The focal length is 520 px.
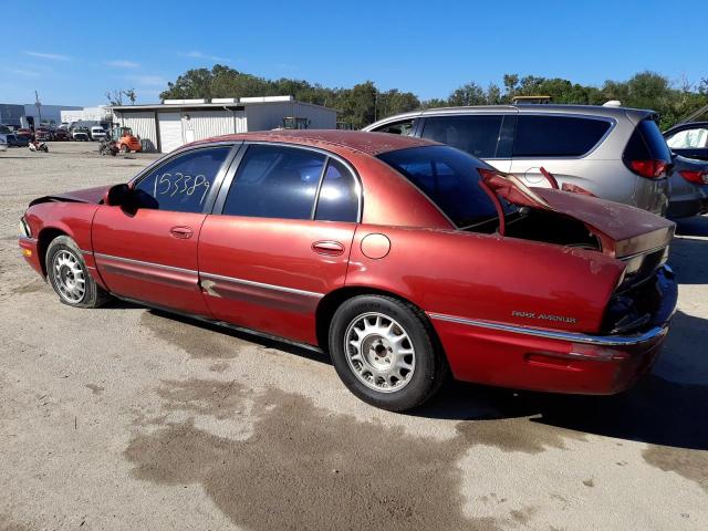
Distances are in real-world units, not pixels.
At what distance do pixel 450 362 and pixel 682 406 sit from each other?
5.02 feet

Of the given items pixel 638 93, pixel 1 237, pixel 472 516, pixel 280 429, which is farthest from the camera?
pixel 638 93

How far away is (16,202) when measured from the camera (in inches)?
445

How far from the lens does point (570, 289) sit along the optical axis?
2.39 meters

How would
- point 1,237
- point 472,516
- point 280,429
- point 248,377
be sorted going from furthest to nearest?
point 1,237 → point 248,377 → point 280,429 → point 472,516

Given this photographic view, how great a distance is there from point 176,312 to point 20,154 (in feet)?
121

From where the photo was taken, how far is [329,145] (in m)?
3.28

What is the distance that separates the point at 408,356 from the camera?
2900mm

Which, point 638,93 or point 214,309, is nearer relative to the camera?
point 214,309

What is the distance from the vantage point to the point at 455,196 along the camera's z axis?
3090 mm

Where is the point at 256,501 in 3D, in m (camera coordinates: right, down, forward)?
(-0.44, 1.05, 2.32)

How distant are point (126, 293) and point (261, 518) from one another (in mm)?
2573

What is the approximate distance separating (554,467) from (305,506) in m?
1.23

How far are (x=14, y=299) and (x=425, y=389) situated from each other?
4167mm

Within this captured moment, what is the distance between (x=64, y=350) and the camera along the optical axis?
150 inches

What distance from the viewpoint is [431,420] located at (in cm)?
296

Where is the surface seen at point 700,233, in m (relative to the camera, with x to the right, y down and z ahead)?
(5.42, -0.49, 8.12)

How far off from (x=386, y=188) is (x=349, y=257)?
0.44 metres

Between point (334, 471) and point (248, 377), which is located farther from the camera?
point (248, 377)

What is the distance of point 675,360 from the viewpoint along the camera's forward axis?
373cm

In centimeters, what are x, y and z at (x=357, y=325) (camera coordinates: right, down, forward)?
(2, 35, 303)

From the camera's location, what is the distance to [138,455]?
263cm
